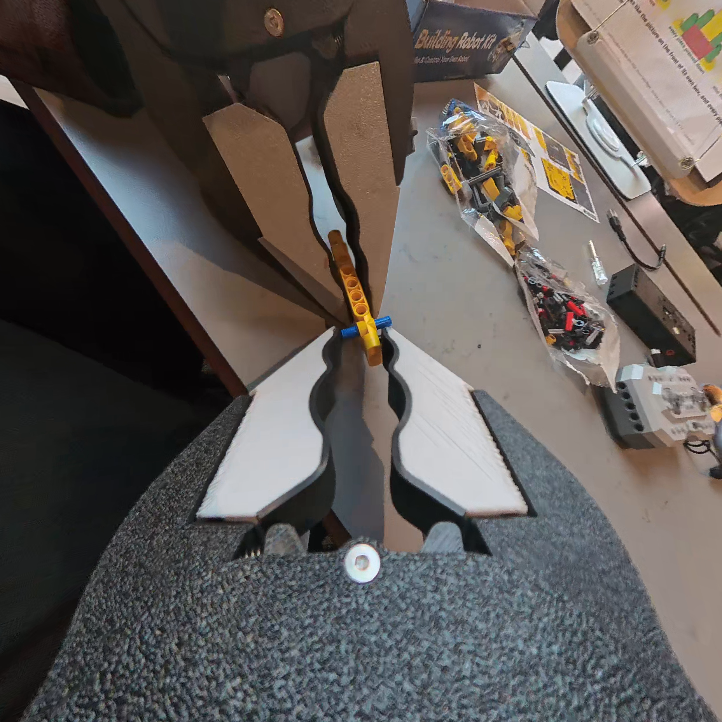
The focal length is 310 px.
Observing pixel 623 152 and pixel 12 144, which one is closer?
pixel 12 144

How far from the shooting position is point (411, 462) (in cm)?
7.4

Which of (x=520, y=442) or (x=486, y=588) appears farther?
(x=520, y=442)

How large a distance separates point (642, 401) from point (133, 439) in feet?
1.16

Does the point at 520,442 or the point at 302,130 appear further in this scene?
the point at 302,130

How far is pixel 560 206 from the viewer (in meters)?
0.36

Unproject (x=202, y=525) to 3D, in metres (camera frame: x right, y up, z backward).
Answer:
(-0.031, -0.032, -0.061)

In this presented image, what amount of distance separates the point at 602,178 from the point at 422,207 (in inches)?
16.03

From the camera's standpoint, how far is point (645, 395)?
0.750 feet

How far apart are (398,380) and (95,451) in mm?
195

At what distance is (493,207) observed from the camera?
26.4 centimetres

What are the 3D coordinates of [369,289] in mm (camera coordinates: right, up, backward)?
(4, 35, -153)

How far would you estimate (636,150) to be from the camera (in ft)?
1.89

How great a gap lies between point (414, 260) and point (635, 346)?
27.1cm

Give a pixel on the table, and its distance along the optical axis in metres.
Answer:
(456, 353), 0.205 metres

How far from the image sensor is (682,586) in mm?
222

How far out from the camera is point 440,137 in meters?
0.26

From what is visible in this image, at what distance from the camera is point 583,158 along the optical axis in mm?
453
